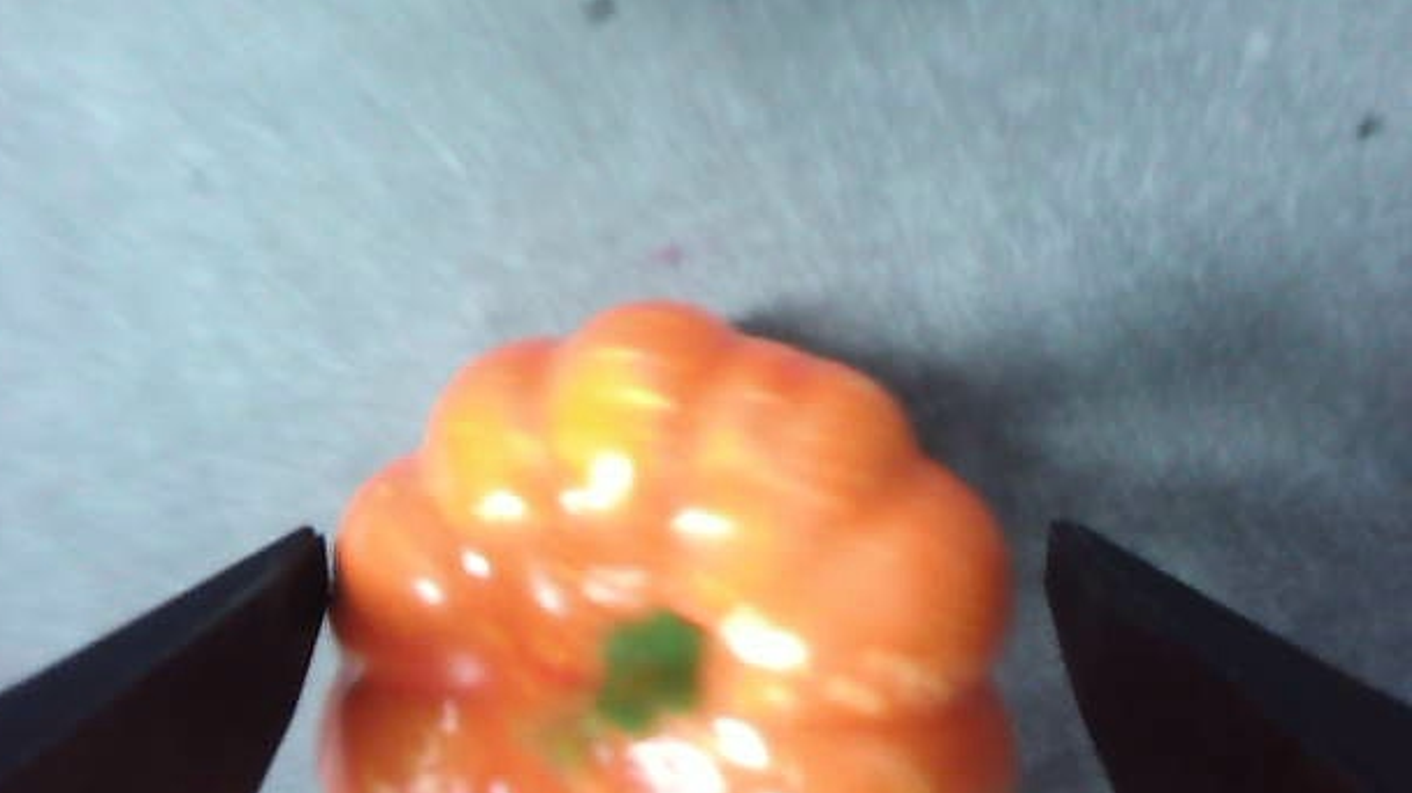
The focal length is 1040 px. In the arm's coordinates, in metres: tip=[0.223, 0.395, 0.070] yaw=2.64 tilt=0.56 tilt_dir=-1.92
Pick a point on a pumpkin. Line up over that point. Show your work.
Pumpkin: at (671, 471)
Spot straight below the gripper: (696, 558)
Offset right in the picture ≈ -0.002 m
Offset up in the picture ≈ 0.009 m
Picture right, in the arm's axes = (cos(yaw), sin(yaw)) = (cos(2.64), sin(2.64)) = (-0.877, 0.481)
Picture up, in the arm's axes = (-sin(yaw), cos(yaw)) = (-0.481, -0.877)
Move = offset right × picture right + offset up × picture up = -0.002 × (-0.877, 0.481) + 0.009 × (-0.481, -0.877) = (-0.003, -0.009) m
Target = tip + move = (0.223, 0.395) + (-0.003, -0.009) = (0.220, 0.386) m
Length of the move = √((-0.003)² + (-0.009)²) = 0.009 m
Lined up already (within 0.02 m)? 0.009 < 0.02, so yes
